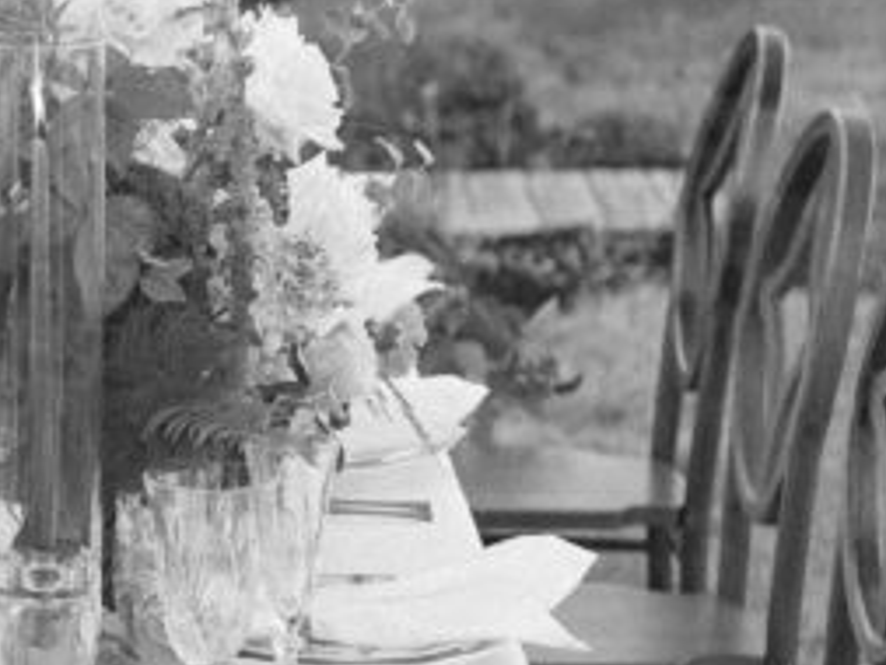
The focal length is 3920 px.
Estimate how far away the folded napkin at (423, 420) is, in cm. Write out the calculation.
Opposite edges: (340, 434), (472, 423)
Physical span ≈ 11.9 cm
Apparent span = √((472 − 340)² + (434 − 423)²) = 132 px
Depth = focal length × physical span ÷ apparent span = 3920 × 11.9 ÷ 132 = 353.4 cm
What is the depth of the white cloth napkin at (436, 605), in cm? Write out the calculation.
Opposite edges: (313, 607), (584, 582)
Physical span ≈ 23.8 cm
Apparent span = √((584 − 313)² + (607 − 582)²) = 272 px
Depth = focal length × physical span ÷ apparent span = 3920 × 23.8 ÷ 272 = 343.0 cm
